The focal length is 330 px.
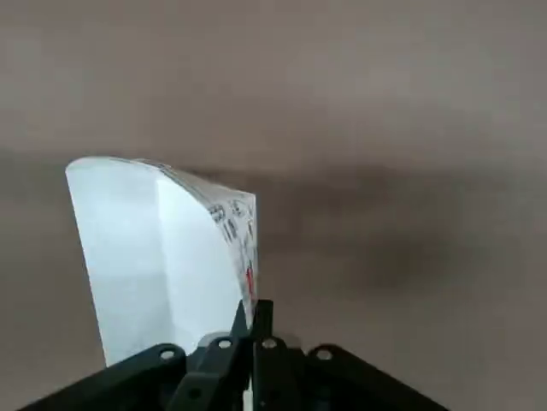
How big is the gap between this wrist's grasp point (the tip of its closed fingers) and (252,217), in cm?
4.8

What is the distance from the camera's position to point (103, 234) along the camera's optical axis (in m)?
0.185

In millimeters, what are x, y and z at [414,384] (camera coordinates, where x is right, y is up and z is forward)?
(114, -142, 268)

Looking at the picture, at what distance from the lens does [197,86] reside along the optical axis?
201 millimetres

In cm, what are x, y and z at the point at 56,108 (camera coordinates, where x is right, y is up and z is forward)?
(-12.8, 6.0, 19.3)

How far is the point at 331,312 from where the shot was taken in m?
0.247

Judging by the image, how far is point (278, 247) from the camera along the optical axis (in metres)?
0.228

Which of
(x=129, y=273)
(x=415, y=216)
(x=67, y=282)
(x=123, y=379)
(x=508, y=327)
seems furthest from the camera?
(x=508, y=327)

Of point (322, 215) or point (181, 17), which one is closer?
point (181, 17)

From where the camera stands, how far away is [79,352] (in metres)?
0.225

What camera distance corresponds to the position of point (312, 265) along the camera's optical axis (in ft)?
0.778

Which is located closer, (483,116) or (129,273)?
(129,273)

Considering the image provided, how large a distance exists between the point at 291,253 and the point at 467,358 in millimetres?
176

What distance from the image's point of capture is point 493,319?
26.5cm

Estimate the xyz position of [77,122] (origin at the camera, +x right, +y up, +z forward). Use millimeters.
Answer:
(-118, 52, 196)

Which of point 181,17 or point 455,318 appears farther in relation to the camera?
point 455,318

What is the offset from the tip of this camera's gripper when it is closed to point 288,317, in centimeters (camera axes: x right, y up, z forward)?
(1.8, -2.7, 8.6)

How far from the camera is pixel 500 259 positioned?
25.3 centimetres

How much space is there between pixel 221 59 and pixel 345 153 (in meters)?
0.099

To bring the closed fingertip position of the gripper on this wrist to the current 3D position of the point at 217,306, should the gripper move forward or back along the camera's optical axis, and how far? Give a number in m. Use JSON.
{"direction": "forward", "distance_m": 0.029}

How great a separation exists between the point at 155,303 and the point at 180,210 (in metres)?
0.060

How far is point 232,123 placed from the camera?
0.685 feet

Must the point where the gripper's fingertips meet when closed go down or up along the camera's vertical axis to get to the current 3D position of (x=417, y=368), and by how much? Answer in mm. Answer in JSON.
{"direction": "down", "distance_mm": 78}

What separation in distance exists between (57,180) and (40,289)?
2.90 inches

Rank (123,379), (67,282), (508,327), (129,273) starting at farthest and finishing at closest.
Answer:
(508,327) → (67,282) → (129,273) → (123,379)

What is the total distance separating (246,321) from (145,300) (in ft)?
0.297

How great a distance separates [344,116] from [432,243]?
0.114 meters
